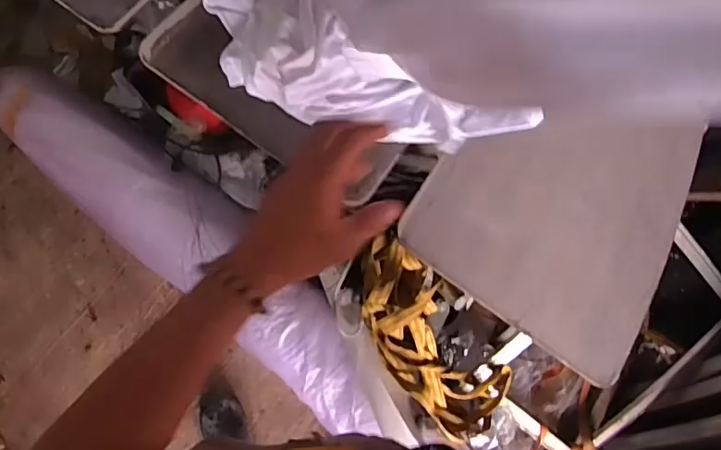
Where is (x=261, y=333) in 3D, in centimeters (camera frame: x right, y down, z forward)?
(-22.9, 26.3, 133.0)

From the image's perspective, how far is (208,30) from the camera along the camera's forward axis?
0.787 metres

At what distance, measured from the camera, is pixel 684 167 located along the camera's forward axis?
2.879ft

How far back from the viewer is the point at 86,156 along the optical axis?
1326 millimetres

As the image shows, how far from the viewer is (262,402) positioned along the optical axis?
56.27 inches

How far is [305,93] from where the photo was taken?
2.496ft

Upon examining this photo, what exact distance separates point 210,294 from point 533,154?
1.939 feet

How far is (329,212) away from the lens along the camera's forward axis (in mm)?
425

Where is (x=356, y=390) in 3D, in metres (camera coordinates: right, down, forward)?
(0.001, 0.377, 1.262)

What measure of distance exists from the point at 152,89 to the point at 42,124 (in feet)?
1.042

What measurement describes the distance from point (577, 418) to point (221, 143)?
4.181 feet

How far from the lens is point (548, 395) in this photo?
1.560 metres

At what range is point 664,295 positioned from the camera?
5724 millimetres

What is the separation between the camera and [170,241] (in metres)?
1.385

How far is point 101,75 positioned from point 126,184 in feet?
1.661

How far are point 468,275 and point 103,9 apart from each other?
0.679 m

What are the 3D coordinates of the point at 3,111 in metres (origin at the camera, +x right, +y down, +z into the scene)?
(-0.981, -0.296, 1.324)
